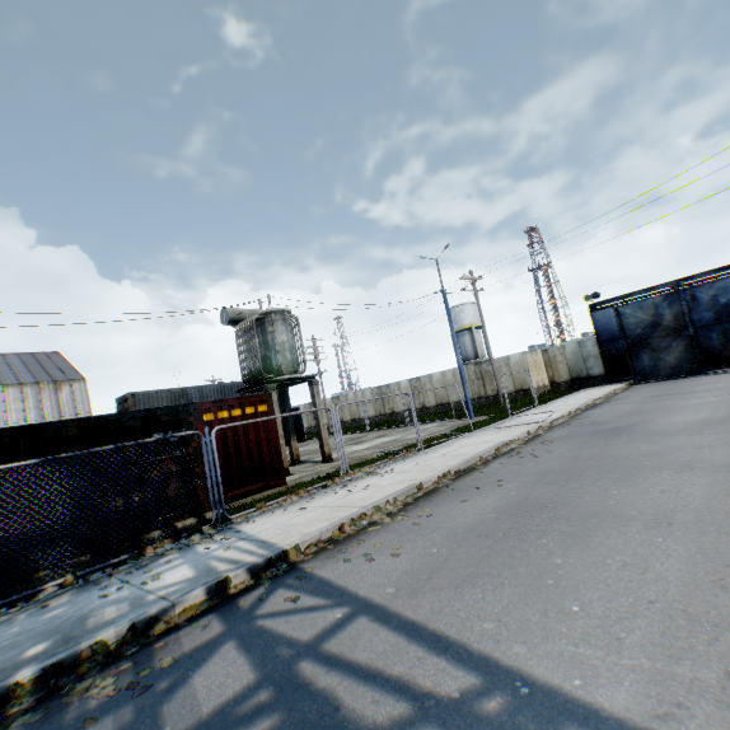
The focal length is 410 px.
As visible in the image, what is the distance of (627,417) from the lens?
45.6 feet

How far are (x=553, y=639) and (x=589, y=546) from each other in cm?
191

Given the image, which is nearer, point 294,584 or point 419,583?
point 419,583

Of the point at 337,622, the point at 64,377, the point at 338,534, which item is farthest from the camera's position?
the point at 64,377

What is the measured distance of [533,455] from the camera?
35.5 ft

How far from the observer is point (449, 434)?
1782 cm

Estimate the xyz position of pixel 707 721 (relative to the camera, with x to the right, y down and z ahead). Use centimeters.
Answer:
(200, 208, 238)

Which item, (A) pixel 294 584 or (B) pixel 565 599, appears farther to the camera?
(A) pixel 294 584

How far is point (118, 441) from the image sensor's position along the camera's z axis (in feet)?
33.2

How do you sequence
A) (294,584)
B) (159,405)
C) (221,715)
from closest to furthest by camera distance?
(221,715) → (294,584) → (159,405)

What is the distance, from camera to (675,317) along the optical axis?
26644mm

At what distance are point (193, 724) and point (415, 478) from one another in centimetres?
717

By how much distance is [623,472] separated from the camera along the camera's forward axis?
7.62 meters

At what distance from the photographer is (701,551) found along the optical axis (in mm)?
4245

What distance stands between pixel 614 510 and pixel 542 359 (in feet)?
94.9

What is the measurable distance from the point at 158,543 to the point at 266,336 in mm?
9748

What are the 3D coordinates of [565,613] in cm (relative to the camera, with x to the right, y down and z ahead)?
(181, 225, 369)

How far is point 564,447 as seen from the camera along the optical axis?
36.6 feet

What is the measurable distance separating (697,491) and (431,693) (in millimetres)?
5256

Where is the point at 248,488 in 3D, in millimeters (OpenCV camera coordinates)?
(-3441, 3681, 12247)

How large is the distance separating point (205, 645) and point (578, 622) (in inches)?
149

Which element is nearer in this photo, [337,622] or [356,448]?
[337,622]

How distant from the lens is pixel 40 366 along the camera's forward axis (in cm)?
4981
